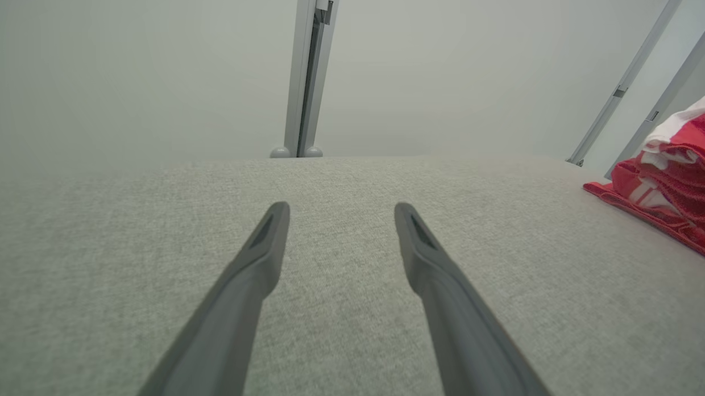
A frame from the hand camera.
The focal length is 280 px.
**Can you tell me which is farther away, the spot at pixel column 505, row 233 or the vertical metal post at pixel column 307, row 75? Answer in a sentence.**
Of the spot at pixel column 505, row 233 and the vertical metal post at pixel column 307, row 75, the one farther from the camera is the vertical metal post at pixel column 307, row 75.

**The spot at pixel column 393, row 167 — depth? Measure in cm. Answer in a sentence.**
Seen from the camera, the spot at pixel column 393, row 167 lies at a depth of 30.6 cm.

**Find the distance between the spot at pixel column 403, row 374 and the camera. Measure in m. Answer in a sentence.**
Measured from the camera, the spot at pixel column 403, row 374 is 0.117 m away.

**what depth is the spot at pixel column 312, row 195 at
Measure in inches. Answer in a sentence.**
The depth of the spot at pixel column 312, row 195 is 8.9 in.

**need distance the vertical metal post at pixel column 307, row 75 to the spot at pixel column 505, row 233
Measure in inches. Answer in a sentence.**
The real-world distance between the vertical metal post at pixel column 307, row 75 and the spot at pixel column 505, row 233 is approximately 17.2 in.

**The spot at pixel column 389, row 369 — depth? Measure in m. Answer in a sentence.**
The spot at pixel column 389, row 369 lies at roughly 0.118 m from the camera.

